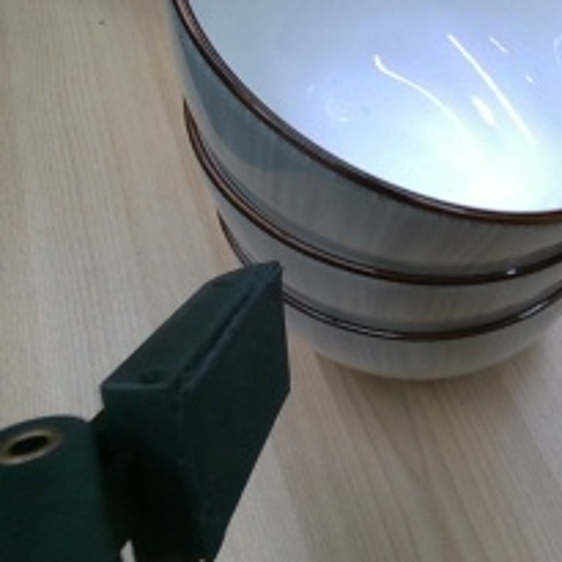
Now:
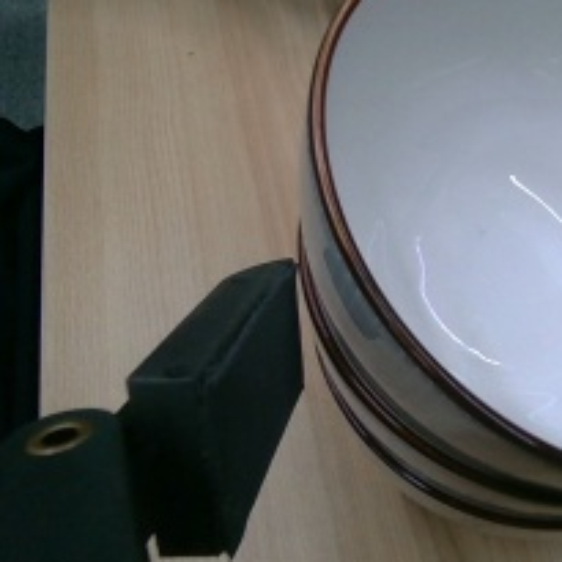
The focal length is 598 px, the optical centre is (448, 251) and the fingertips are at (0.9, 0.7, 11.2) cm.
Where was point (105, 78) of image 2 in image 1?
[15, 48]
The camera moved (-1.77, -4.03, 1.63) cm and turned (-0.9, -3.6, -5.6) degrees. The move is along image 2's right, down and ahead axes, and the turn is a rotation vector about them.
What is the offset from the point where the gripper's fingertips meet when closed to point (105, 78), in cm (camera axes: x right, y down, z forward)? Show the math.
In image 1: (15, 48)
Lens distortion: small
Without the rotation = (15, 48) rotated by (0.9, 3.6, 5.6) degrees = (89, 8)
Shift in y = 8 - 78 = -70 px
Pixels from centre = 8 - 251 = -243 px
Depth = (focal length * move down - pixels from centre * move ahead) / shift = (598 * (-4.03) - (-243) * 1.63) / (-70) = (-2409.94 - (-396.09)) / (-70) = -2013.85 / (-70) = 28.8 cm
Right of the camera ~ -16.7 cm
Down from the camera ~ -8.4 cm
From the fingertips = (right, down, depth) - fingertips = (-16.7, -8.4, 28.8) - (0.9, 0.7, 11.2) = (-17.6, -9.1, 17.6) cm
If I closed now, would that point be between the fingertips? no
